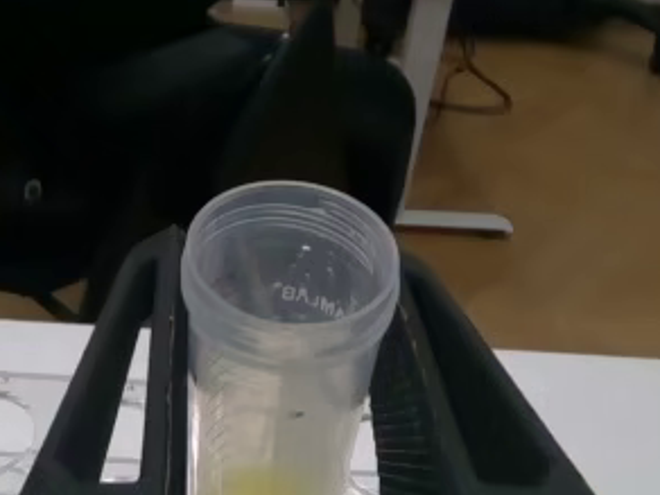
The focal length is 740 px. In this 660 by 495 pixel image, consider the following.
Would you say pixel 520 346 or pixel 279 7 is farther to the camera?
pixel 279 7

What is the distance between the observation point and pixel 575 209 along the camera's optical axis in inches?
74.68

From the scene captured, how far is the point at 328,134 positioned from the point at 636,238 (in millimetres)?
1161

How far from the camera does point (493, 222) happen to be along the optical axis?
1.745 meters

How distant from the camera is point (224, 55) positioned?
73.6cm

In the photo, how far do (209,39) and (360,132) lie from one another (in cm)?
29.6

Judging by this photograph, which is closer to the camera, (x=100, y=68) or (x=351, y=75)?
(x=100, y=68)

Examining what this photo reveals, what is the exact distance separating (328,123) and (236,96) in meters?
0.176

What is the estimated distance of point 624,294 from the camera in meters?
1.640

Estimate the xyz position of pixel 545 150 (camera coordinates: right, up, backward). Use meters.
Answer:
(0.579, 0.262, -2.143)

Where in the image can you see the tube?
[279,412]

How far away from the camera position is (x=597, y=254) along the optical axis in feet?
5.738

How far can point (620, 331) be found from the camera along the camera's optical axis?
1536mm

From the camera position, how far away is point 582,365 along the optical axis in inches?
13.43

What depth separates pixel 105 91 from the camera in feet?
2.111

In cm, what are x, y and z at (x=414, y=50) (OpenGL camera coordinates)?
(15.2, 36.9, -145.0)

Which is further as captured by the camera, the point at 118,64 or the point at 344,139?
the point at 344,139

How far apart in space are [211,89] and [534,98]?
6.201 feet
